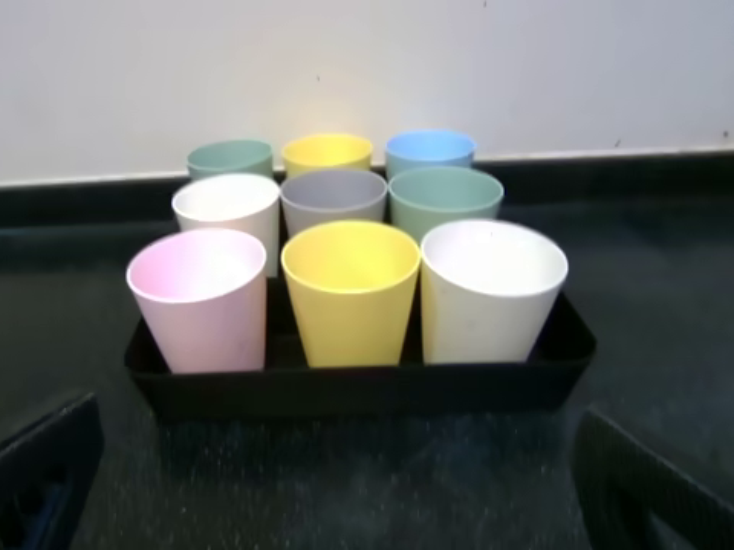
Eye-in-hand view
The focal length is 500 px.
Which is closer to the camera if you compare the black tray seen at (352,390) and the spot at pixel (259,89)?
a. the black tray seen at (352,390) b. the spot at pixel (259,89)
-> a
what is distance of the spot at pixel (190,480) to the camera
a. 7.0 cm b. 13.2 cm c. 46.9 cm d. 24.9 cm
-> d
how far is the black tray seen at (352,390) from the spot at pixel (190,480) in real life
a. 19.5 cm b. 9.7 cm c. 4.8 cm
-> b
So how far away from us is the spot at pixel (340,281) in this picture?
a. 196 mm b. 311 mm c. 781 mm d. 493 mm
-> b
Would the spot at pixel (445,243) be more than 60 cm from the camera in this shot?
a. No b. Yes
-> a
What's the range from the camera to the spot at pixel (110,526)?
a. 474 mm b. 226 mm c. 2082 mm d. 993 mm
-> b
